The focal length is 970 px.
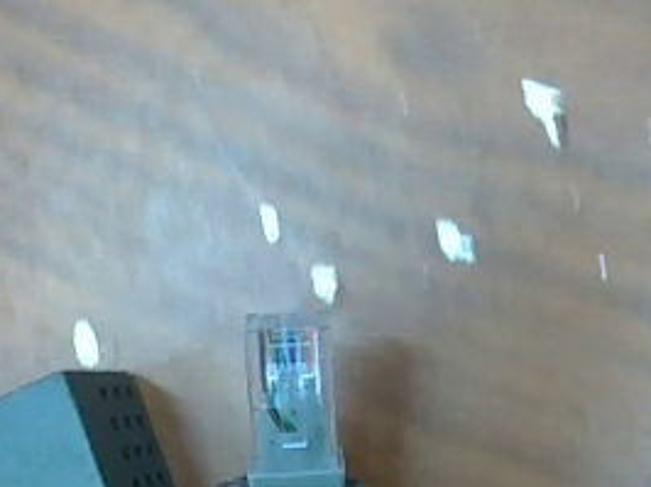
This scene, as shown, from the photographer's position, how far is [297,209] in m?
0.157

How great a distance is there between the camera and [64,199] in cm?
16.6

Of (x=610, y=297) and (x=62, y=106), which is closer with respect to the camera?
(x=610, y=297)

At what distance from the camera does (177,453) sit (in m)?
0.156

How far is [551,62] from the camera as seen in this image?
0.498ft

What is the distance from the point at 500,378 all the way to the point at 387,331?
0.019 meters

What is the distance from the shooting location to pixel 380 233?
15.4 centimetres

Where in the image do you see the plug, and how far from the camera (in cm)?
(290, 395), 12.3 cm

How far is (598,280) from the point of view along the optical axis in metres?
0.146

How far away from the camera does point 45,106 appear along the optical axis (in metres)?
0.169

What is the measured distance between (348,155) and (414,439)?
46mm

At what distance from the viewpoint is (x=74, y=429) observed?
133 millimetres

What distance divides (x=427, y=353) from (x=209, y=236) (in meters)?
0.041

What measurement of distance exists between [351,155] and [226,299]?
0.031 meters

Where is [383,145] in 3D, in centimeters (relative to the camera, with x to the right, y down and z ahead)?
(0.9, -1.5, 15.6)

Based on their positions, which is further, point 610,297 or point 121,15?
point 121,15

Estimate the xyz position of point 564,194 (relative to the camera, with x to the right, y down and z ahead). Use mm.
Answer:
(36, -7, 149)
